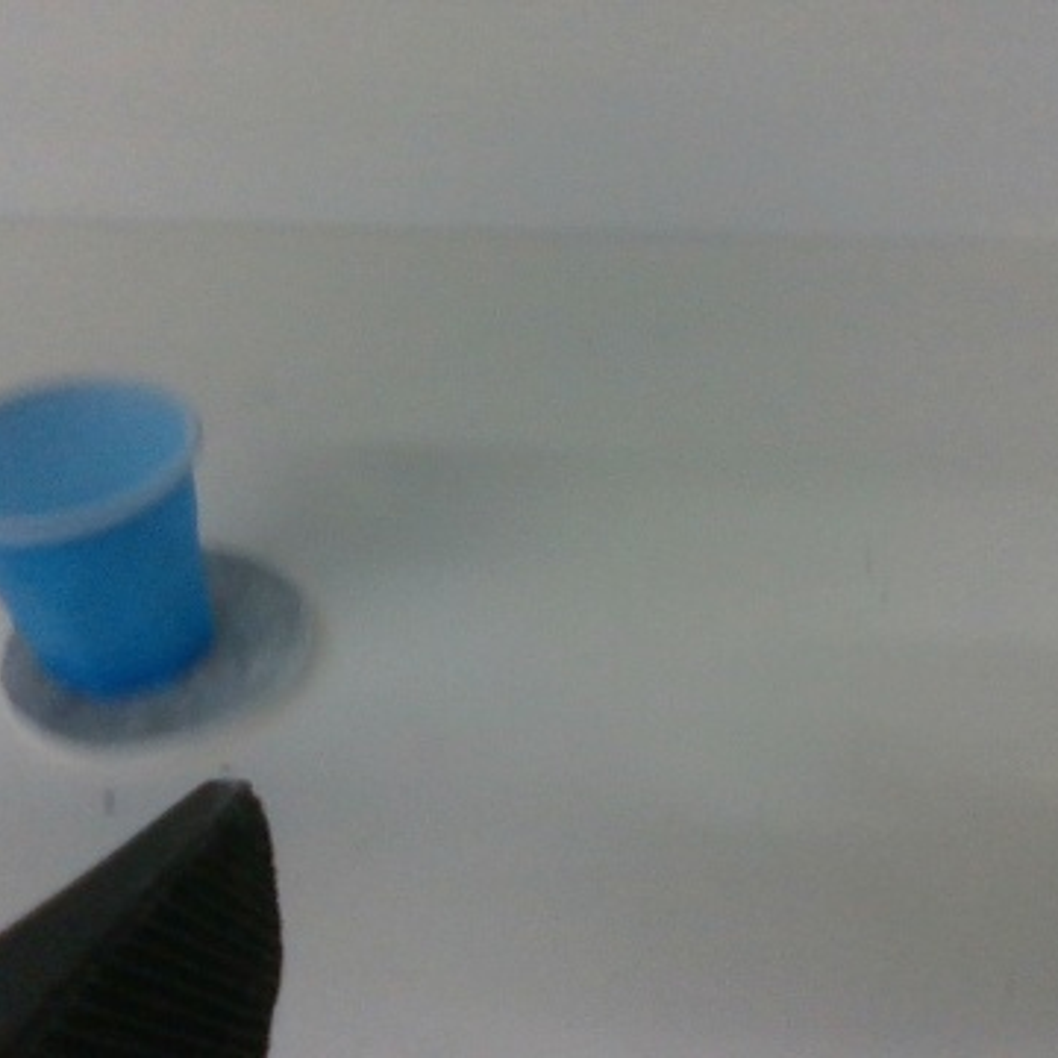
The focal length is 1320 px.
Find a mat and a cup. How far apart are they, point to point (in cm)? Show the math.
Mat: pixel (260, 639), depth: about 40.1 cm
Cup: pixel (83, 545), depth: about 33.6 cm
Gap across the image: about 4.0 cm
Depth gap = 40.1 - 33.6 = 6.5 cm
Total distance = sqrt(gap across the image^2 + depth gap^2) = sqrt(4.0^2 + 6.5^2) = 7.6 cm
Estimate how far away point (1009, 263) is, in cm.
59.0
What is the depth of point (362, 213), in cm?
61.6
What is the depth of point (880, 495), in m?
0.457
